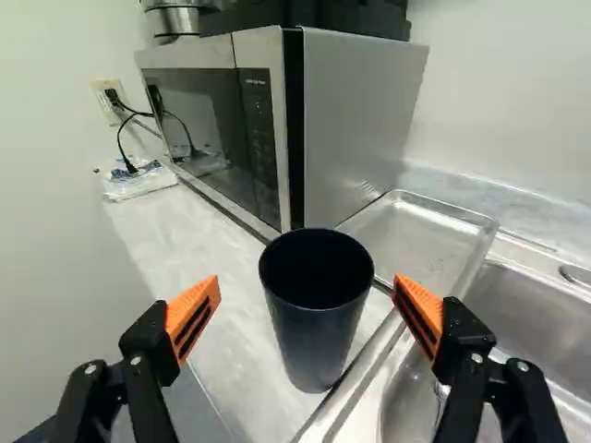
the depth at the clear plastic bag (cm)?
The z-distance from the camera to the clear plastic bag is 59.3 cm.
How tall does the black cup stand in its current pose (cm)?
The black cup rises 16.8 cm from the work surface.
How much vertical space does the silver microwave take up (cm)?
The silver microwave rises 31.4 cm from the work surface.
